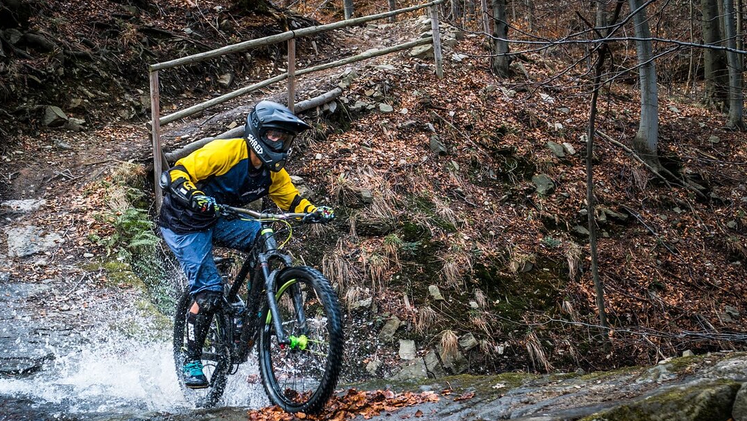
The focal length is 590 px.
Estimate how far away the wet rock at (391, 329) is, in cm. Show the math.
Edge pixels: (395, 316), (383, 342)
Physical span ≈ 34.8 cm
Apparent span = sqrt((395 - 383)^2 + (342 - 316)^2) = 29 px
Depth = focal length * physical span / apparent span = 590 * 34.8 / 29 = 708.0 cm
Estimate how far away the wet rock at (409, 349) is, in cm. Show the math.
Edge pixels: (407, 339), (407, 360)
Physical span ≈ 25.4 cm
Apparent span = 360 - 339 = 21 px
Depth = focal length * physical span / apparent span = 590 * 25.4 / 21 = 713.6 cm
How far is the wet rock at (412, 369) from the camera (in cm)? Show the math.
Edge pixels: (391, 378), (427, 372)
Physical span ≈ 40.6 cm
Apparent span = sqrt((427 - 391)^2 + (378 - 372)^2) = 36 px
Depth = focal length * physical span / apparent span = 590 * 40.6 / 36 = 665.4 cm
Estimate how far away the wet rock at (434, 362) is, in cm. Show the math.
Edge pixels: (428, 351), (439, 377)
Physical span ≈ 33.5 cm
Apparent span = sqrt((439 - 428)^2 + (377 - 351)^2) = 28 px
Depth = focal length * physical span / apparent span = 590 * 33.5 / 28 = 705.9 cm
